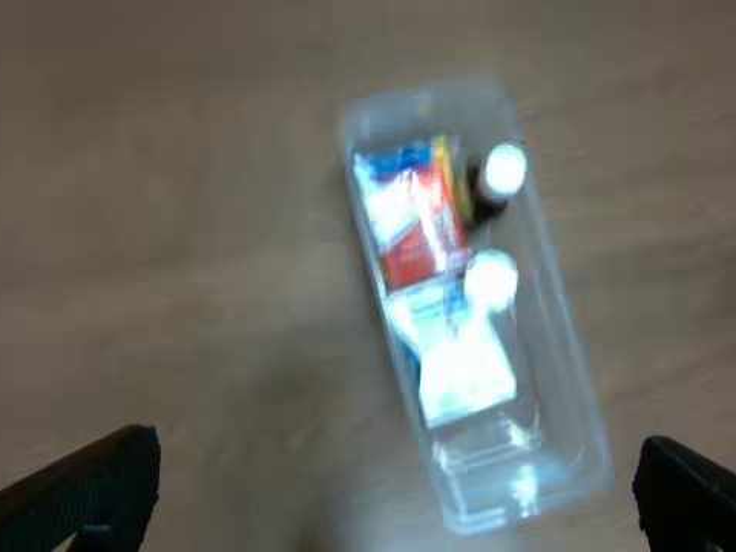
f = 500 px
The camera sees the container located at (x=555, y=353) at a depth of 45.6 cm.
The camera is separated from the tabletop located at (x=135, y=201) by 46.6 cm.
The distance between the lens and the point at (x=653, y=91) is 47.8 cm.
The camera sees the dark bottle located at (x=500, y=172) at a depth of 34.9 cm.
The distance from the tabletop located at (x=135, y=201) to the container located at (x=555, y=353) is 41.2 cm.
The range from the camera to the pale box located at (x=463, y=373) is 43.5 cm.
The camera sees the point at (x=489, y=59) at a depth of 48.0 cm.
